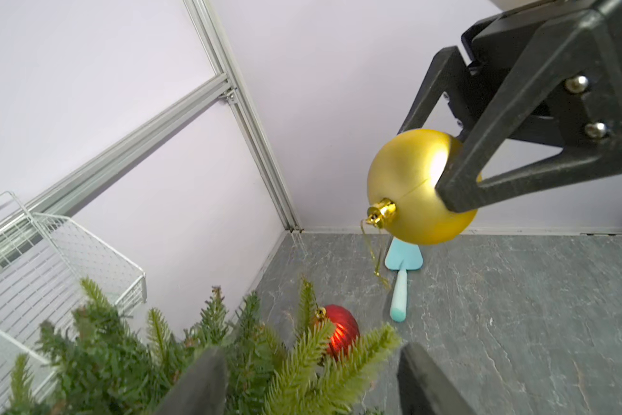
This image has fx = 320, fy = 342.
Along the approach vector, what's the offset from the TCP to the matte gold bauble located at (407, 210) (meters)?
About 0.051 meters.

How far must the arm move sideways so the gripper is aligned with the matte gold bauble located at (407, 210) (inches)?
1.7 inches to the right.

